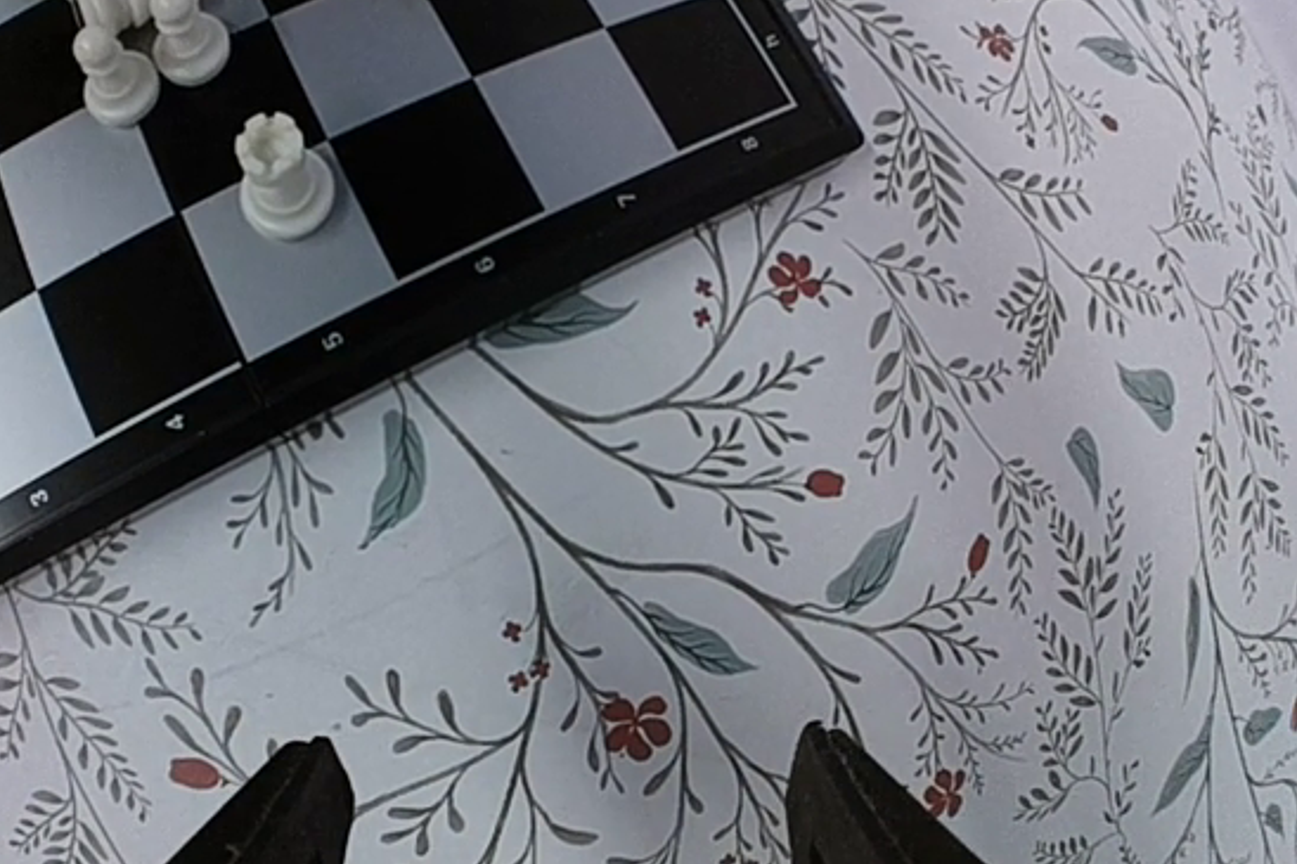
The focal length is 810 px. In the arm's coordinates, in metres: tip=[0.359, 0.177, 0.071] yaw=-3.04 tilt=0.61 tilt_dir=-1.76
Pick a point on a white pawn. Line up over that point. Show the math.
White pawn: pixel (119, 93)
Spot straight below the gripper: (500, 668)
Gap right in the image: about -0.076 m
Gap up in the image: about 0.111 m
Image right, in the arm's axes = (cos(yaw), sin(yaw)) = (cos(-3.04), sin(-3.04)) = (-0.995, -0.101)
Image up, in the arm's axes = (-sin(yaw), cos(yaw)) = (0.101, -0.995)
Move = gap right * image right + gap up * image up = -0.076 * (-0.995, -0.101) + 0.111 * (0.101, -0.995) = (0.087, -0.103) m
Target = tip + move = (0.359, 0.177) + (0.087, -0.103) = (0.446, 0.074) m
Length of the move = sqrt(0.087^2 + (-0.103)^2) = 0.135 m
Lined up already (within 0.02 m)? 0.135 >= 0.02, so no
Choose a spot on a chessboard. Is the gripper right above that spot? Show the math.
Chessboard: pixel (46, 323)
Spot straight below the gripper: (500, 668)
Gap right in the image: about -0.090 m
Gap up in the image: about 0.068 m
Image right, in the arm's axes = (cos(yaw), sin(yaw)) = (cos(-3.04), sin(-3.04)) = (-0.995, -0.101)
Image up, in the arm's axes = (-sin(yaw), cos(yaw)) = (0.101, -0.995)
Move = gap right * image right + gap up * image up = -0.090 * (-0.995, -0.101) + 0.068 * (0.101, -0.995) = (0.096, -0.059) m
Target = tip + move = (0.359, 0.177) + (0.096, -0.059) = (0.455, 0.118) m
Length of the move = sqrt(0.096^2 + (-0.059)^2) = 0.113 m
Lined up (within 0.02 m)? 0.113 >= 0.02, so no
